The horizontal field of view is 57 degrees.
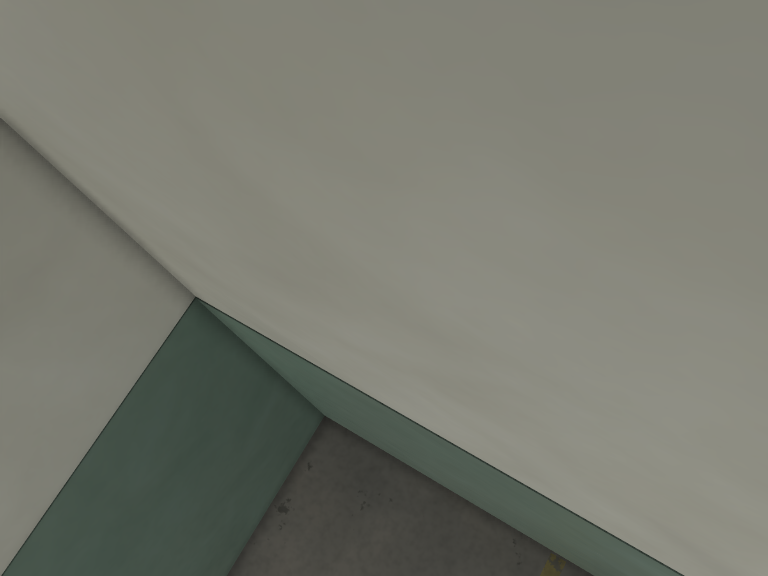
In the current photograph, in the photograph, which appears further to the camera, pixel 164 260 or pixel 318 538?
pixel 318 538

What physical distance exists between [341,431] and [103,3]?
212.9 cm

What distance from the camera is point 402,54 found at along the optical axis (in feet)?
0.866

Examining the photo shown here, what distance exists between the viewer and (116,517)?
1488 millimetres

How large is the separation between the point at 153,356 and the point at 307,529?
1179 mm

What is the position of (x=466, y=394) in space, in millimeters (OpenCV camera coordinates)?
(89, 115, 768)

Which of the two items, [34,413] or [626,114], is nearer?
[626,114]

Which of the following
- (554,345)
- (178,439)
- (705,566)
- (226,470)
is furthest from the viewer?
(226,470)

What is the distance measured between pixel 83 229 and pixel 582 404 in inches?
30.67

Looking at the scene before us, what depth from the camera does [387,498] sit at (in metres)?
2.305

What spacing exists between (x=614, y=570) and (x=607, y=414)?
49.73 inches

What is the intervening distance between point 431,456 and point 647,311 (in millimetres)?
1315

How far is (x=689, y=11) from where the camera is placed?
7.01 inches

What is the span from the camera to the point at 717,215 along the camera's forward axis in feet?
0.806

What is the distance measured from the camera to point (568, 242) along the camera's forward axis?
324 millimetres

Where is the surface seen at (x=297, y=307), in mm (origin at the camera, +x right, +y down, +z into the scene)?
(-105, 24, 865)

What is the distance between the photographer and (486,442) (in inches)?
39.07

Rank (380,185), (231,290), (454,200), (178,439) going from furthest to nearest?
(178,439) → (231,290) → (380,185) → (454,200)

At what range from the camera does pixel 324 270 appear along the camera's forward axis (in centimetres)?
62.5

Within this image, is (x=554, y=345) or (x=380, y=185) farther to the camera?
(x=554, y=345)

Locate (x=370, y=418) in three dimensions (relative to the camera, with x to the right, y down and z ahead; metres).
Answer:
(-0.030, 0.294, 1.600)

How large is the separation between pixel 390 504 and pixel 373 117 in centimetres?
212.3

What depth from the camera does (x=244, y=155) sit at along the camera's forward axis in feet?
1.531
